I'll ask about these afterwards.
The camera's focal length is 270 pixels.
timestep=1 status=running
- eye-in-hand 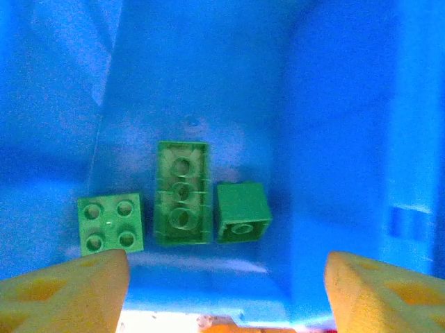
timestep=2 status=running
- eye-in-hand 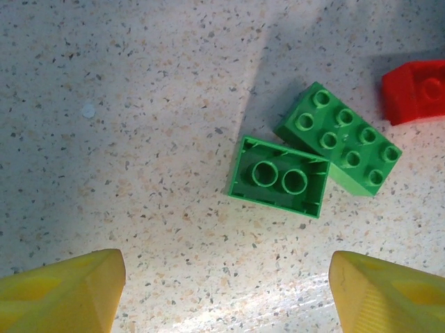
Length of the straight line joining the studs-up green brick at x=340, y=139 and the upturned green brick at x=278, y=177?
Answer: 0.040 metres
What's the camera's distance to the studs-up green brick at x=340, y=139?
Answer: 0.144 metres
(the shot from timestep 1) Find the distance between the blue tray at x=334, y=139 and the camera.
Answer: 0.137 metres
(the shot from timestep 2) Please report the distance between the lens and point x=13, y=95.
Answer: 0.143 metres
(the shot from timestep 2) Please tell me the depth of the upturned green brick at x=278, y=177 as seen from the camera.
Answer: 0.140 metres
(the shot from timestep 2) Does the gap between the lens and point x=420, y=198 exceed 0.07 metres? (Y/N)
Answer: Y
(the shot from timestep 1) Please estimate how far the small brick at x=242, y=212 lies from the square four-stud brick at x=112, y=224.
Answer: 0.076 metres
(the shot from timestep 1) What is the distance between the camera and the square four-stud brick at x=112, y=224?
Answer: 0.143 metres
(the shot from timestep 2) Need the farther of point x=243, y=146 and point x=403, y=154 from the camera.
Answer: point x=403, y=154
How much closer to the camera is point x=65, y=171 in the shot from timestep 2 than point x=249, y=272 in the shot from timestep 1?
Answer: 0.039 metres
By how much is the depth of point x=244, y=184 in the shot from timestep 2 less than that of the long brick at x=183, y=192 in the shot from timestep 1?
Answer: 0.025 metres
